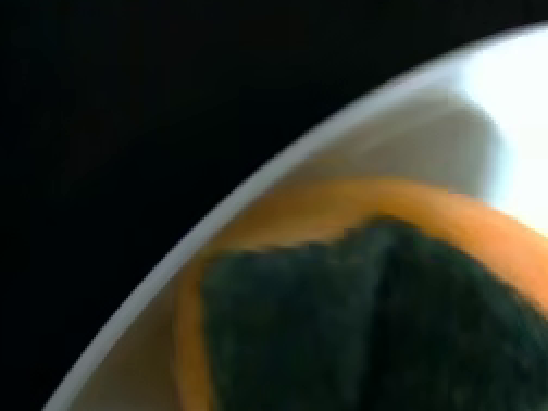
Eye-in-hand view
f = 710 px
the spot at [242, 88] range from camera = 9.5 centimetres
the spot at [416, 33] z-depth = 10.4 centimetres
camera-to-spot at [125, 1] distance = 8.6 centimetres
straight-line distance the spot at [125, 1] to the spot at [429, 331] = 5.4 centimetres
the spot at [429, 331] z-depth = 8.7 centimetres
